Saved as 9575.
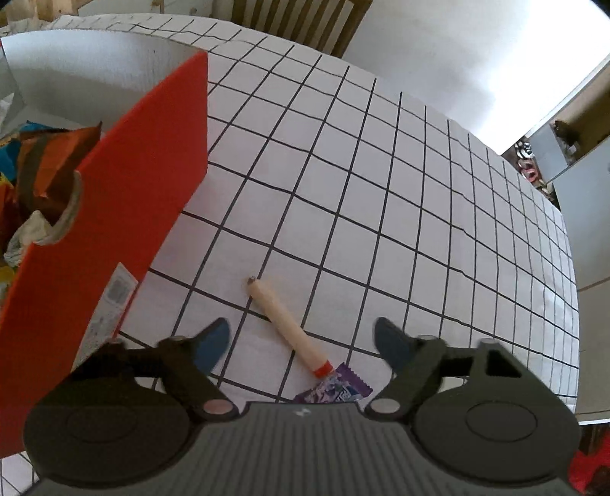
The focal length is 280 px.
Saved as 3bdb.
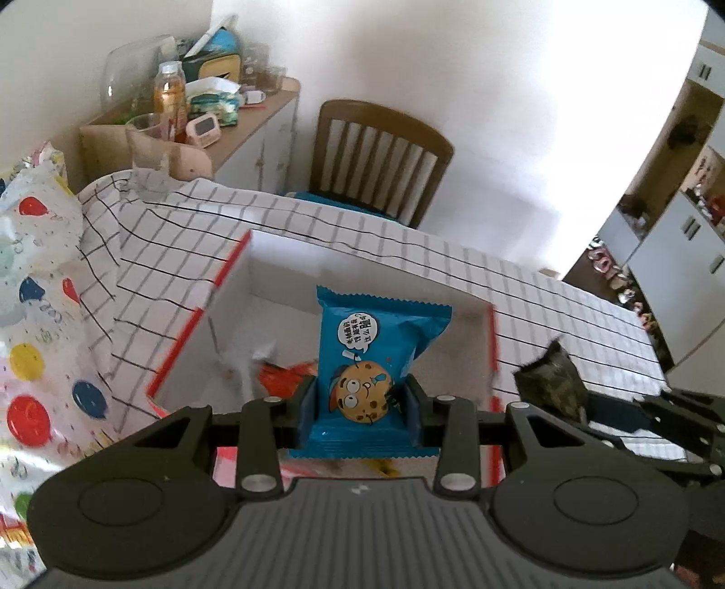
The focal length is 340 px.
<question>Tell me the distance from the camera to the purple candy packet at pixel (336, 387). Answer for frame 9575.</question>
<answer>6.1 in.</answer>
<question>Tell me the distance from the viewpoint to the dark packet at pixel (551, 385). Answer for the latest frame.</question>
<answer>6.1 in.</answer>
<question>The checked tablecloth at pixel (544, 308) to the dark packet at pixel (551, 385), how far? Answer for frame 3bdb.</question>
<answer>17.2 in.</answer>
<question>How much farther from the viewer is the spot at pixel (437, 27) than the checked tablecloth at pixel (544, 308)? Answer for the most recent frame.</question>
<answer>7.9 in.</answer>
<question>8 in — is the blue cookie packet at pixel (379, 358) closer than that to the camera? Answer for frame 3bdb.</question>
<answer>Yes.</answer>
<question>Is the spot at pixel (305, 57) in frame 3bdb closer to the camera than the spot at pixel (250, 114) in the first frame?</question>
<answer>No.</answer>
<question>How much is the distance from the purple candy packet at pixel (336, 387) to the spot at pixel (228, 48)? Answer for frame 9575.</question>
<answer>13.6 in.</answer>
